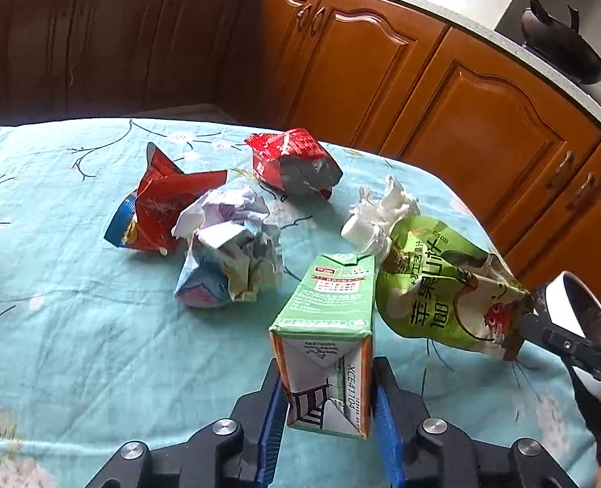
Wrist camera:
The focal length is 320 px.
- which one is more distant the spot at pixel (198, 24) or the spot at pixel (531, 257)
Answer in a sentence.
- Of the two, the spot at pixel (198, 24) and the spot at pixel (531, 257), the farther is the spot at pixel (198, 24).
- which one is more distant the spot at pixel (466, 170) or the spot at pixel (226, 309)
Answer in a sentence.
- Of the two, the spot at pixel (466, 170) and the spot at pixel (226, 309), the farther is the spot at pixel (466, 170).
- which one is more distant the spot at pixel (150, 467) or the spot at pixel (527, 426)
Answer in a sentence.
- Of the two, the spot at pixel (150, 467) and the spot at pixel (527, 426), the farther is the spot at pixel (527, 426).
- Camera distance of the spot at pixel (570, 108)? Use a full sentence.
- The camera's distance to the spot at pixel (570, 108) comes out to 46.9cm.
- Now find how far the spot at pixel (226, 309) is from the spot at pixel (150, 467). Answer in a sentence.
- The estimated distance from the spot at pixel (226, 309) to the spot at pixel (150, 467) is 12.0cm.
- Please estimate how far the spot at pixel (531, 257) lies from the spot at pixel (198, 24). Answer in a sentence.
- Measured point to point, the spot at pixel (531, 257) and the spot at pixel (198, 24) are 141.8cm apart.
